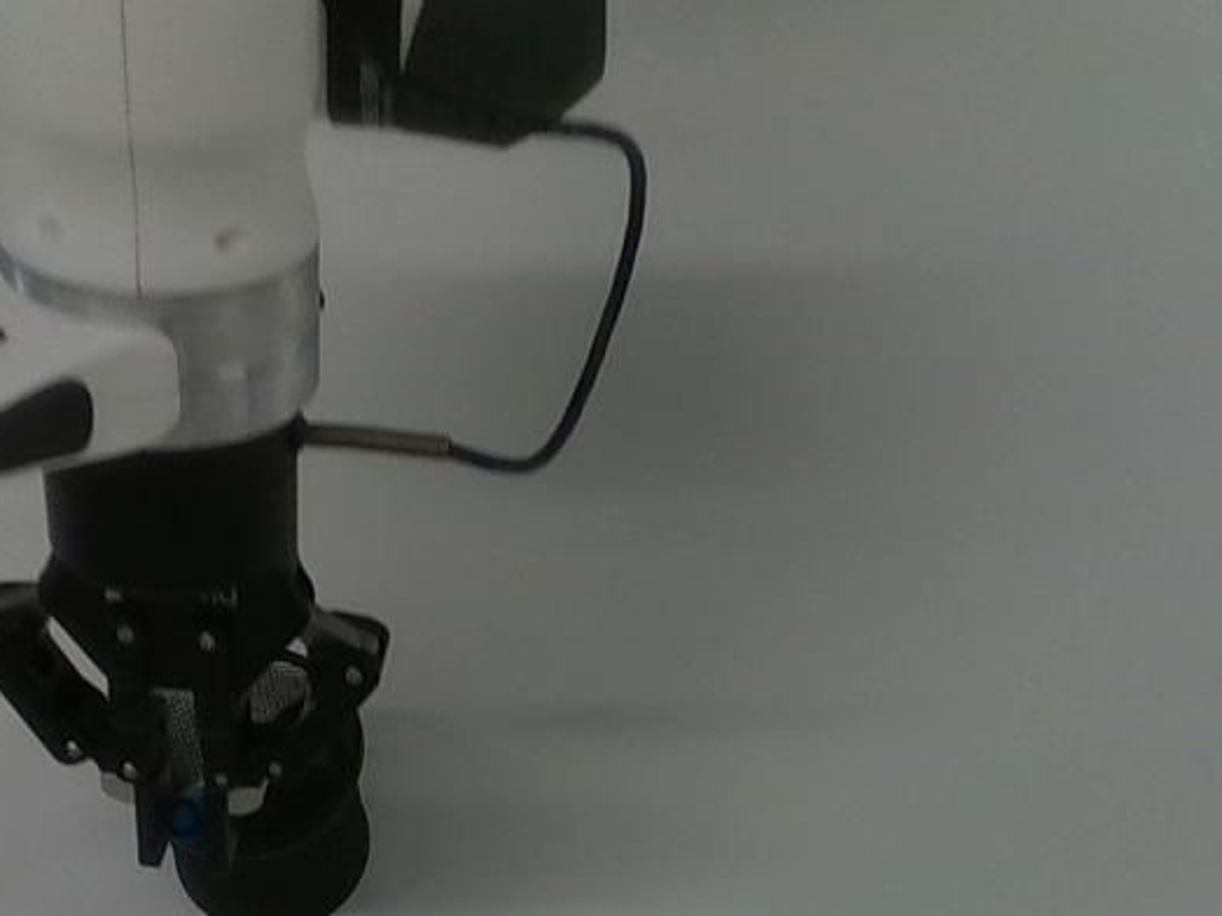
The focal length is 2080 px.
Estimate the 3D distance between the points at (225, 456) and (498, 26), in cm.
14.4
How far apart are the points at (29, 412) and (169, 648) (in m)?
0.13
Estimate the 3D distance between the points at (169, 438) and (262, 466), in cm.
3.6
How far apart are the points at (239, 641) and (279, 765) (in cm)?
4.9
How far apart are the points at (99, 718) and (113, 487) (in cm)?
12.0
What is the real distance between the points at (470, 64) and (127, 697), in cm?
22.1
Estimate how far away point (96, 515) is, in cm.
59.8
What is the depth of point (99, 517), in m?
0.60
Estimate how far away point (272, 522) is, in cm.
61.7
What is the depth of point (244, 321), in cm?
55.9
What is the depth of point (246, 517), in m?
0.60
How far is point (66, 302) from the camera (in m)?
0.55
